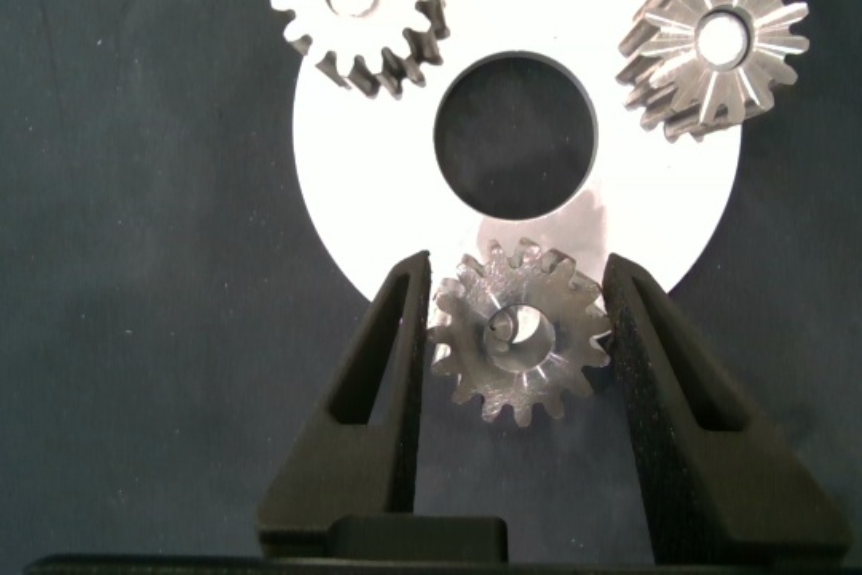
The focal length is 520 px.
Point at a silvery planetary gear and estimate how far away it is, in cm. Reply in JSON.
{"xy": [506, 321], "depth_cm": 11.9}
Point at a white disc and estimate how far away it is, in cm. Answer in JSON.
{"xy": [644, 208], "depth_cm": 16.0}
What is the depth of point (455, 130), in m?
0.16
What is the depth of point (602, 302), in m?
0.13
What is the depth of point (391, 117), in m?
0.16
